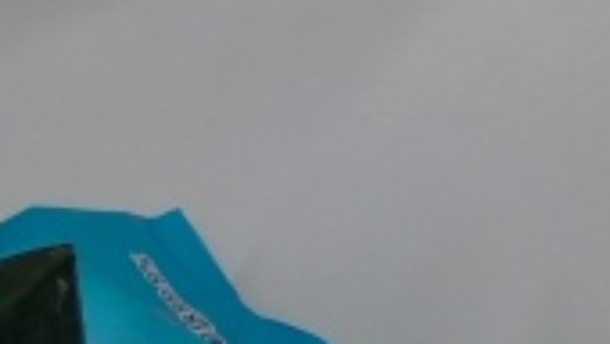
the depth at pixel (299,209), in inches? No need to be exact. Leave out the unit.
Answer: 10
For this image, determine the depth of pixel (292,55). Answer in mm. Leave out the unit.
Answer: 310
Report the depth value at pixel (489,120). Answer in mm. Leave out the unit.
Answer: 280
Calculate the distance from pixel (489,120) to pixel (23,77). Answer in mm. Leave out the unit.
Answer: 179
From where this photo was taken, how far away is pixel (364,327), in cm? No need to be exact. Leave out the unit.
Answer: 23
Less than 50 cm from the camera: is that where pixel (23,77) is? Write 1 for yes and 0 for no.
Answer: 1
